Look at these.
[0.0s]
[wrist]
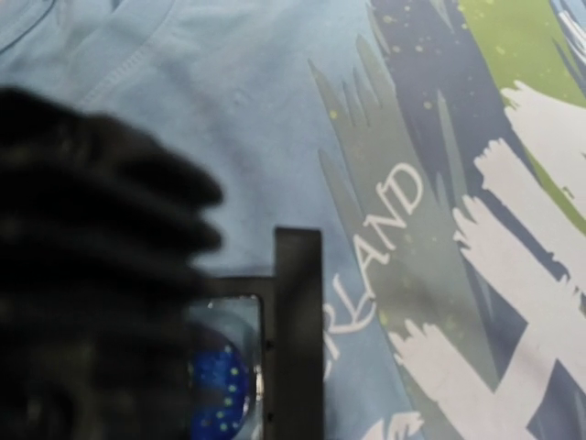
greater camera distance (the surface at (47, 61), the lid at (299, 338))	surface at (47, 61)
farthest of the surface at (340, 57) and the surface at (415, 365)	surface at (340, 57)
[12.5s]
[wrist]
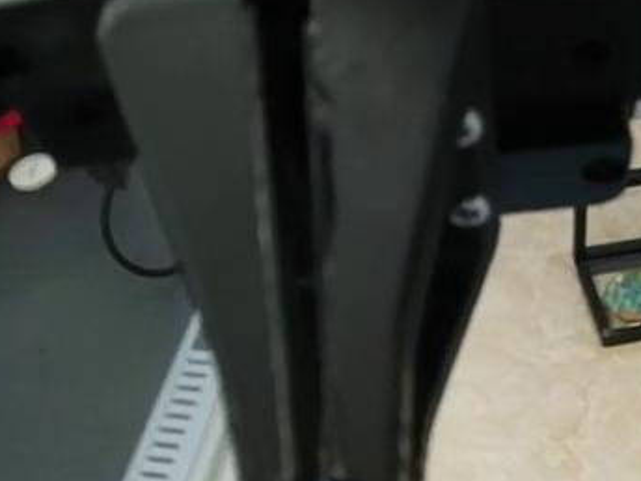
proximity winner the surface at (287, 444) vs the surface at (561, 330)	surface at (287, 444)
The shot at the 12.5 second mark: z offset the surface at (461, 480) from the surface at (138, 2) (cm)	40.4
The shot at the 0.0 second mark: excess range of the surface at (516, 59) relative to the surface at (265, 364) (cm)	3.2
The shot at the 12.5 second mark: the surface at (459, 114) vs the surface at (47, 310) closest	surface at (459, 114)
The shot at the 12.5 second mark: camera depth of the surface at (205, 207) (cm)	10.4
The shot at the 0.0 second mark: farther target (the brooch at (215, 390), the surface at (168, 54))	surface at (168, 54)
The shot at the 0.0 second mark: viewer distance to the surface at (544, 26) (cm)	18.5
